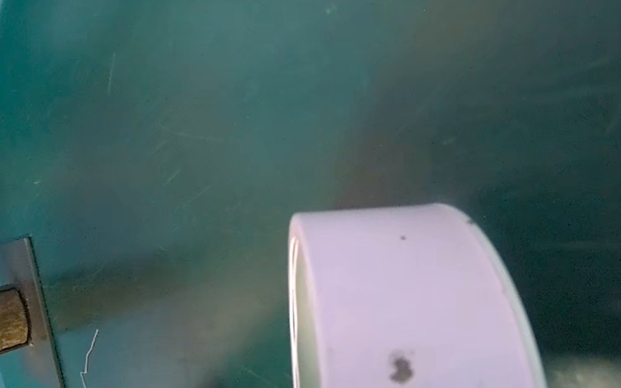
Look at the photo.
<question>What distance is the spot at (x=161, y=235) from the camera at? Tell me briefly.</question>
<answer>Approximately 24.6 cm.</answer>
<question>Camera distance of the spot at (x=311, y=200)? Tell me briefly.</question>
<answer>Its depth is about 16.0 cm.</answer>
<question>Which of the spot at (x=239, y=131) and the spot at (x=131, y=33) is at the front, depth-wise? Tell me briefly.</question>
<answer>It's the spot at (x=239, y=131).</answer>
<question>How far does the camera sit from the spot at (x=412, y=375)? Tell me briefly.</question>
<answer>Around 6.1 cm.</answer>
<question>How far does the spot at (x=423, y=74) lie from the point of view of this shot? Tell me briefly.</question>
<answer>Depth: 12.4 cm.</answer>
